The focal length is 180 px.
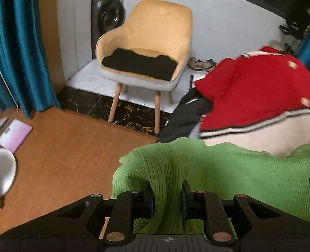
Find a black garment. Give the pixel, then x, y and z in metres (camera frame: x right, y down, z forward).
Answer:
[138,63], at (-0.102, -0.375, 1.063)

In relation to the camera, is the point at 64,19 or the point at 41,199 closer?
the point at 41,199

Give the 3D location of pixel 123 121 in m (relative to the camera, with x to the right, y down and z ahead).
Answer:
(-0.221, -0.029, 1.304)

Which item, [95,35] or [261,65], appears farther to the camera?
[95,35]

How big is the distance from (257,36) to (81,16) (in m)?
1.895

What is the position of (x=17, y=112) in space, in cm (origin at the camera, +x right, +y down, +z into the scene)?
(-114.4, -13.9, 122.4)

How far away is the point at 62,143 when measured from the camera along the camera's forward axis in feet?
3.655

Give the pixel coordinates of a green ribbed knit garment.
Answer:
(241, 174)

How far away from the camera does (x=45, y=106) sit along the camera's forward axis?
1.230m

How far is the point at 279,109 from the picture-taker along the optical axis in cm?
36.3

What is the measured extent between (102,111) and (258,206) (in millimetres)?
1360

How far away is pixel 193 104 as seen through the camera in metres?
0.610

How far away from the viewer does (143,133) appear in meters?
1.262

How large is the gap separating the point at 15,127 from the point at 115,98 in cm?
83.2

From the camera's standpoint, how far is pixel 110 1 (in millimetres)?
1665

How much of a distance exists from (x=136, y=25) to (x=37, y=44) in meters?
0.674

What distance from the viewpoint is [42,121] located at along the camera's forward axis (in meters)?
1.206

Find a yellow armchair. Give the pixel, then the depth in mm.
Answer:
(152, 32), 1185 mm

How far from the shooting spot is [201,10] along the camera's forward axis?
1807 millimetres

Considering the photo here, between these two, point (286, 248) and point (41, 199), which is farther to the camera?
point (41, 199)
